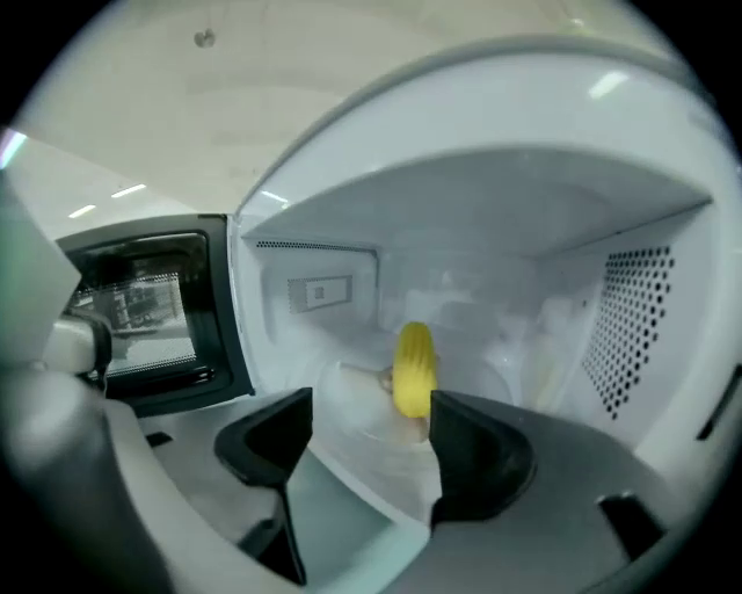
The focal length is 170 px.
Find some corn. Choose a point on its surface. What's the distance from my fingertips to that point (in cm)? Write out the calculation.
Where the fingertips would meet: pixel (359, 382), depth ~ 10.7 cm
Corn: pixel (414, 369), depth ~ 16.7 cm
Forward = object depth - fingertip depth = 16.7 - 10.7 = 6.0 cm
Right of the fingertips ~ 5.1 cm
Down from the fingertips ~ 1.7 cm
Total distance = sqrt(forward**2 + right**2 + down**2) = sqrt(6.0**2 + 5.1**2 + 1.7**2) = 8.1 cm
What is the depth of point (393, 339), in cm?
31.2
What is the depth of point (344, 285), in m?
0.329
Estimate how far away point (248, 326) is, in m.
0.189
